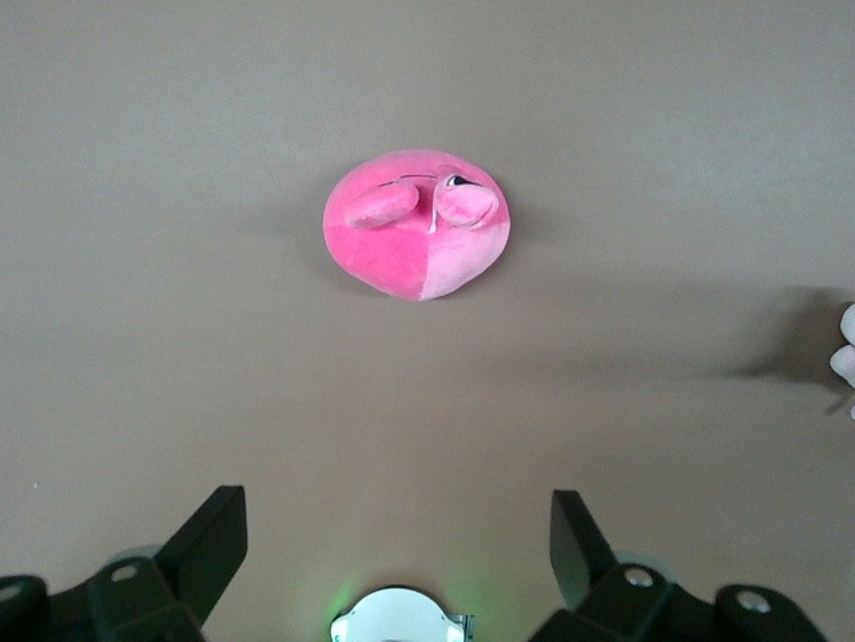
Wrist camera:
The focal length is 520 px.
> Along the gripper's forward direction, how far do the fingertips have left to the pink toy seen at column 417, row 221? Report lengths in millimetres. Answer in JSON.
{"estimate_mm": 297}
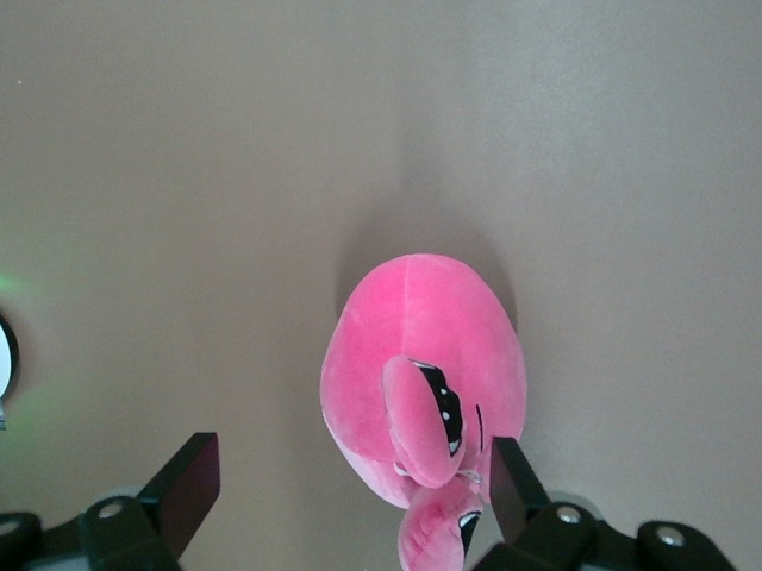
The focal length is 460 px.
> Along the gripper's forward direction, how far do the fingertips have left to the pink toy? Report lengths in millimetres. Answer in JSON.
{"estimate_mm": 67}
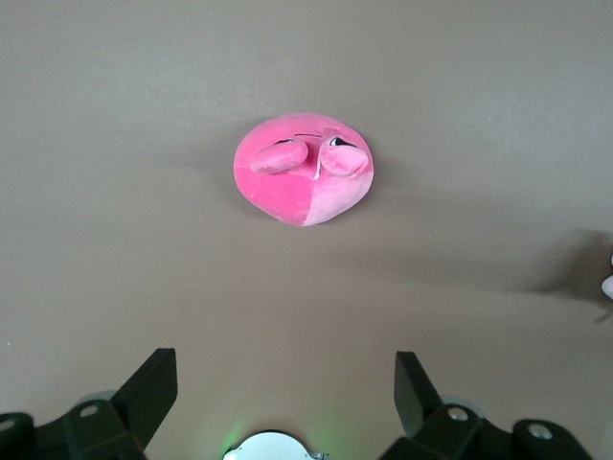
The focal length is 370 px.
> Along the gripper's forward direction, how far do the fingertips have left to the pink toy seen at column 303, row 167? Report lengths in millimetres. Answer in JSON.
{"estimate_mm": 269}
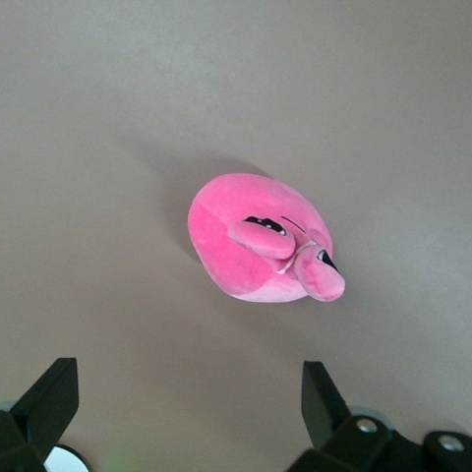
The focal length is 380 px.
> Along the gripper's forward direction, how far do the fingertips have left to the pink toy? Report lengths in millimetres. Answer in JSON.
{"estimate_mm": 186}
